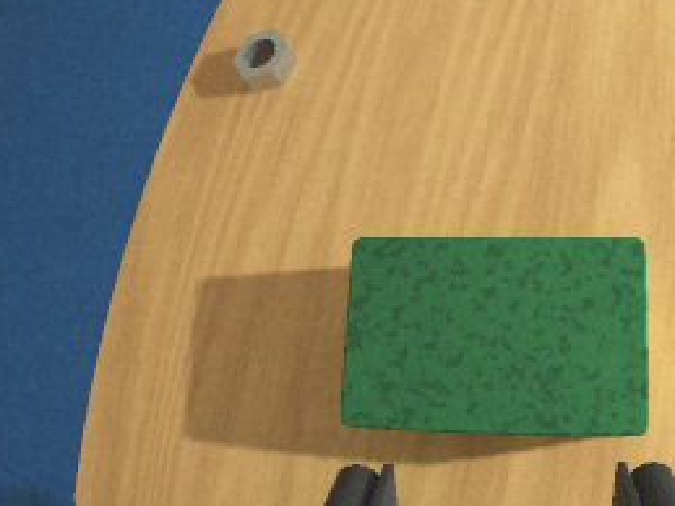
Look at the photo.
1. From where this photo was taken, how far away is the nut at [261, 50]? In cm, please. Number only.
28.0
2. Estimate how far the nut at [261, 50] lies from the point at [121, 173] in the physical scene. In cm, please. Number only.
9.7
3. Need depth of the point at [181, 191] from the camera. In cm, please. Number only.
27.9
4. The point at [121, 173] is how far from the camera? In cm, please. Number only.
29.8
